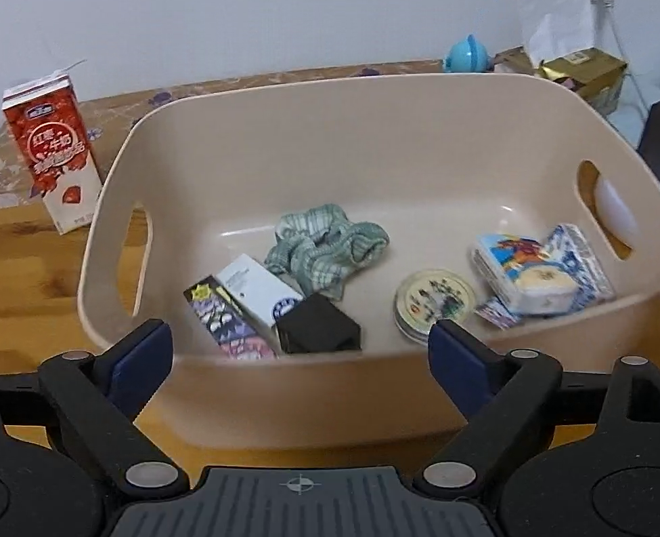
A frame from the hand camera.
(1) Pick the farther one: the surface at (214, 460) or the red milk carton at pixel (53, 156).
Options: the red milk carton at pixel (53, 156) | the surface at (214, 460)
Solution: the red milk carton at pixel (53, 156)
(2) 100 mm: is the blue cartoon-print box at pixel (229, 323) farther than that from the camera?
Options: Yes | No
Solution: Yes
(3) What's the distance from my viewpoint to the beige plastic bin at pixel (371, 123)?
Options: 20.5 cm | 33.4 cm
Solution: 33.4 cm
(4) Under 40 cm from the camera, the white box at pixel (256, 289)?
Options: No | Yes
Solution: Yes
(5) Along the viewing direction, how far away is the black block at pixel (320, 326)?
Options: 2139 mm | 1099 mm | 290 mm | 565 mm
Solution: 290 mm
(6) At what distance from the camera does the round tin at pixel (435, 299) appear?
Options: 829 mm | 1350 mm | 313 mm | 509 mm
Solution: 313 mm
